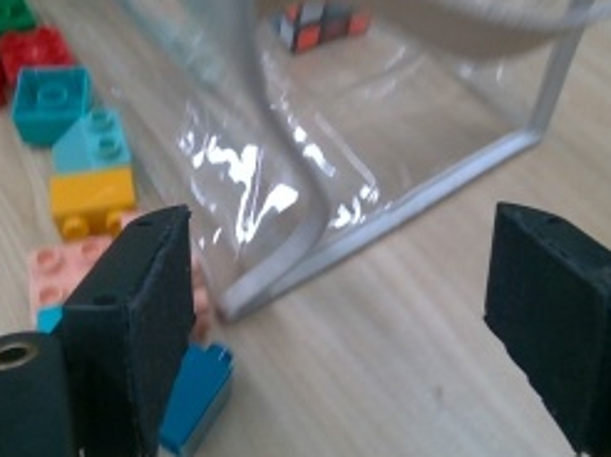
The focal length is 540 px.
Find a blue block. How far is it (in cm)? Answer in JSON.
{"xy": [197, 398], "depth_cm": 17.1}
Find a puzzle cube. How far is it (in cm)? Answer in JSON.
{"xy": [324, 16], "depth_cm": 30.6}
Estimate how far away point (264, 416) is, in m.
0.201
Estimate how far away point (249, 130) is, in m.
0.281
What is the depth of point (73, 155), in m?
0.230
